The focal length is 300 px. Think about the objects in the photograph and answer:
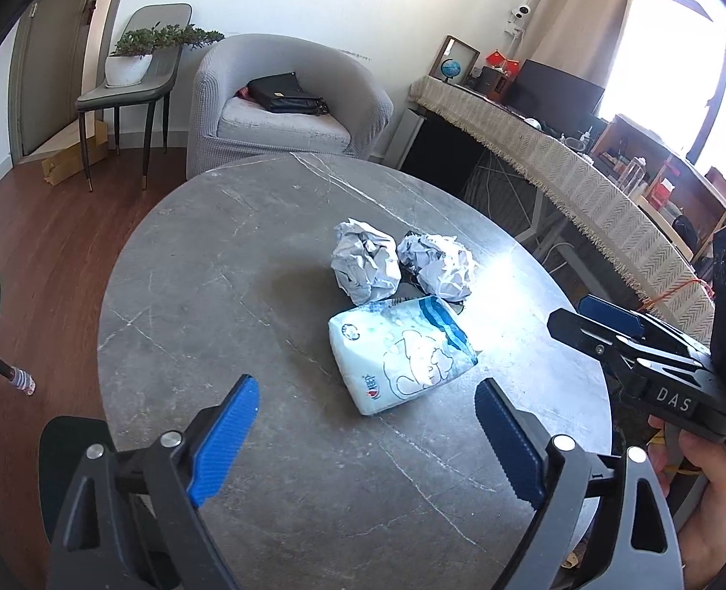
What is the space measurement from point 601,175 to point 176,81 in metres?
1.783

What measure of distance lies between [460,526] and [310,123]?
1.140 metres

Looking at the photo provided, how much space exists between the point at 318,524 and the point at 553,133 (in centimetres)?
129.6

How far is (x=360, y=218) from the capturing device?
277 millimetres

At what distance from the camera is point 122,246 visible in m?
0.730

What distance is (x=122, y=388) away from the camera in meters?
0.105

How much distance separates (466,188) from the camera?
65.96 inches

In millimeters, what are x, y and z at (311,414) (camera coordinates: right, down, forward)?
(-26, 59, 138)

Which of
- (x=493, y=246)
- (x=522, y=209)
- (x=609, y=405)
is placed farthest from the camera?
(x=522, y=209)

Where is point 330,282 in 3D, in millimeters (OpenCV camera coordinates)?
(-22, -9, 205)

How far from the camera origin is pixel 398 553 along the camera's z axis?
0.099 meters

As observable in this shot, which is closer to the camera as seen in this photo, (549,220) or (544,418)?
(544,418)

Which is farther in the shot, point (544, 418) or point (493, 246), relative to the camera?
point (493, 246)

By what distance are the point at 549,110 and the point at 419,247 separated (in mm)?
1547

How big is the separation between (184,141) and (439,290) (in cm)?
167.1

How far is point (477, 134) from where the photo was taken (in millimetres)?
1043

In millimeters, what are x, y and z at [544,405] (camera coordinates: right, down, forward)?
(147, 89, 195)

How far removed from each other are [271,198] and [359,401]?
19.7 centimetres

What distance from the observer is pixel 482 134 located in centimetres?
102.0

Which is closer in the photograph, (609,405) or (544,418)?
(544,418)

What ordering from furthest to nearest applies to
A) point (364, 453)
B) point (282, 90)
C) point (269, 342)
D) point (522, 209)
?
point (522, 209)
point (282, 90)
point (269, 342)
point (364, 453)

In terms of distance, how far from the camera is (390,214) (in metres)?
0.303

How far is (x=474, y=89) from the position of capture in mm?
1334
